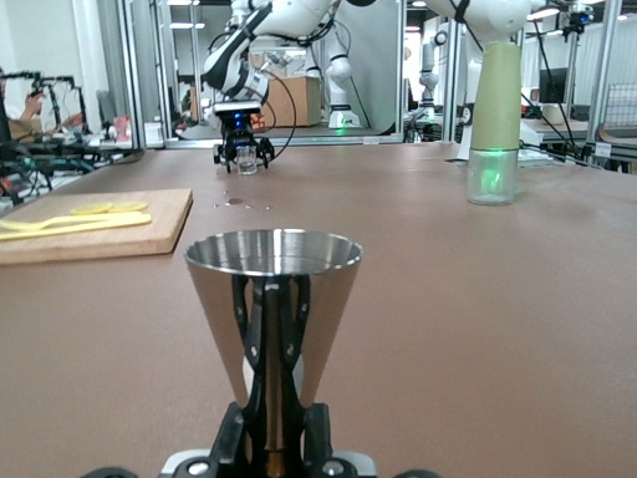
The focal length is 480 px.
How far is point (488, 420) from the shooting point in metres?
0.24

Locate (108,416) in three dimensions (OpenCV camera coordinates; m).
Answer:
(-0.109, 0.092, 0.244)

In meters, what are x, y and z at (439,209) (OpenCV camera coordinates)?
(0.179, -0.043, 0.717)

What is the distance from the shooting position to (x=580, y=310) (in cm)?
36.6

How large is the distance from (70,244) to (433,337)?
0.39 meters

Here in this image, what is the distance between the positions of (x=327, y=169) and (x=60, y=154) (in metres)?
0.83

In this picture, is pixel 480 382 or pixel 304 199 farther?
pixel 304 199

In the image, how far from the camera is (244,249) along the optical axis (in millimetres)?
144

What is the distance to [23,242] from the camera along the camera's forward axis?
1.689ft

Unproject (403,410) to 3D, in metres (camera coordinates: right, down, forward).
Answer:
(0.044, 0.089, 0.249)

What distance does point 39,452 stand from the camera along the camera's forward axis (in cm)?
21.8

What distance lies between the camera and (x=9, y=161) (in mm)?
1193

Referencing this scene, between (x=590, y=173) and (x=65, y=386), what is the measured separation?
3.516ft

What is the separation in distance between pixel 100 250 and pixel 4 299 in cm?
11.5

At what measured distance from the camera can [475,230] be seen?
594mm

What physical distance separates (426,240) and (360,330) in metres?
0.24

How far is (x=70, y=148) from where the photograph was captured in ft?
4.79

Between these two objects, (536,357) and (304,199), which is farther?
(304,199)

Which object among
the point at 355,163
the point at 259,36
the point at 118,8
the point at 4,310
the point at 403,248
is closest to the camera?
the point at 4,310

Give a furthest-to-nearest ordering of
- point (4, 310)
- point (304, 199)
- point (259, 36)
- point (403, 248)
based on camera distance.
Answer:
point (259, 36) > point (304, 199) > point (403, 248) > point (4, 310)

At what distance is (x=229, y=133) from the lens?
44.96 inches

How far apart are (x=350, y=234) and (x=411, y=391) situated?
1.106 feet

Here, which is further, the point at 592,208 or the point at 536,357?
the point at 592,208
